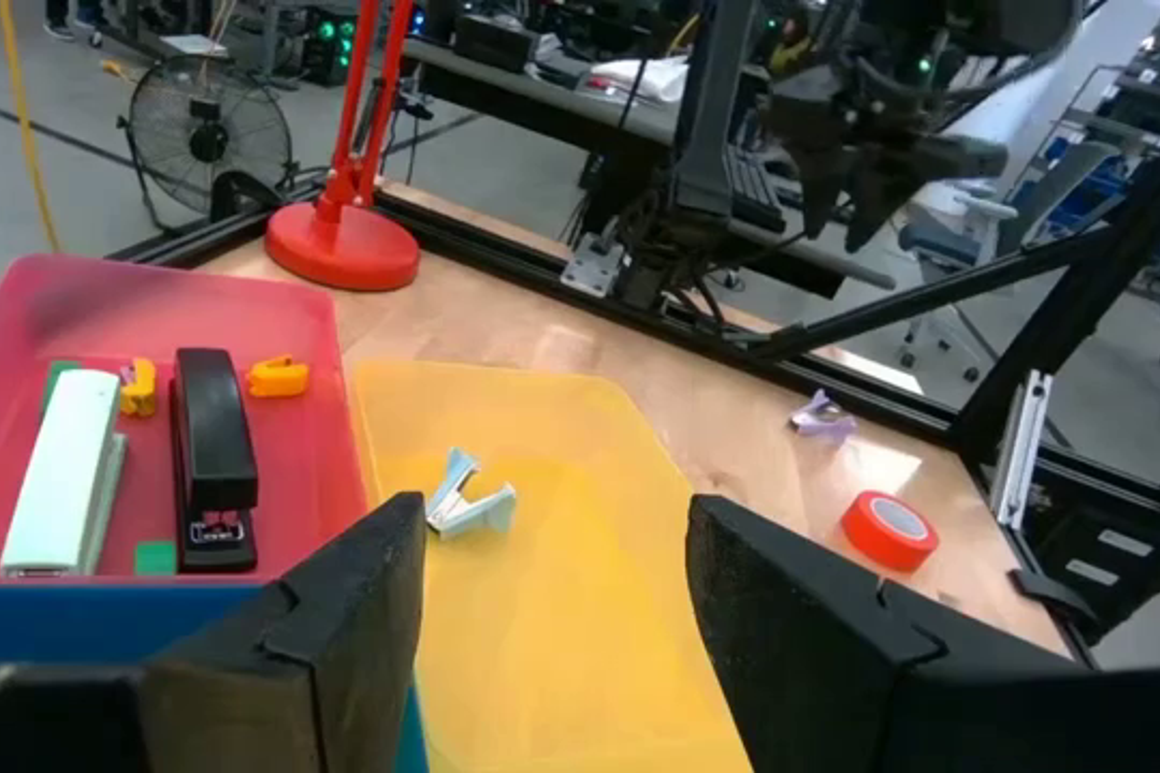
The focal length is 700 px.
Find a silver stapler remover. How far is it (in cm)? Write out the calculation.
Location: (450, 512)
Endpoints: (438, 488), (511, 520)
Size in pixels = √((511 − 438)² + (520 − 488)²) = 80 px
True size ≈ 4.8 cm
Distance from the camera = focal length × true size / size in pixels = 700 × 4.8 / 80 = 42.0 cm
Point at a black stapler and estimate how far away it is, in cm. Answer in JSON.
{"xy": [215, 449], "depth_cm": 33.4}
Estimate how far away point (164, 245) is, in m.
0.570
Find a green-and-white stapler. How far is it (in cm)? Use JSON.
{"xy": [65, 473], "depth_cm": 30.9}
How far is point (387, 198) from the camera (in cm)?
80.6
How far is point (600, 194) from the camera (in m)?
1.015
